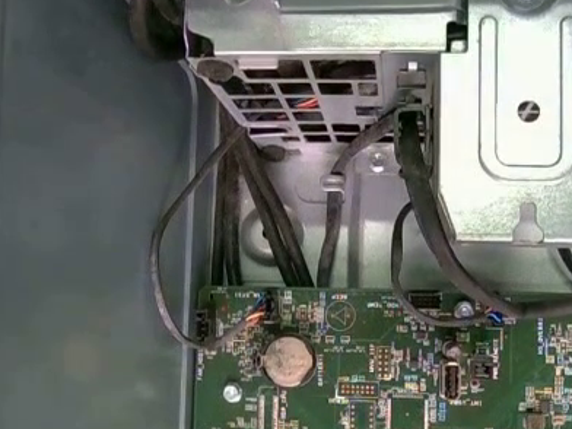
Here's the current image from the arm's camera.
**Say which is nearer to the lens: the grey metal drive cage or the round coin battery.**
the grey metal drive cage

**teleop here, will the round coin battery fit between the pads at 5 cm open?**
yes

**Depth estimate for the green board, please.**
around 23.6 cm

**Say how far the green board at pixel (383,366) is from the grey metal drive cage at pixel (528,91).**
around 12.3 cm

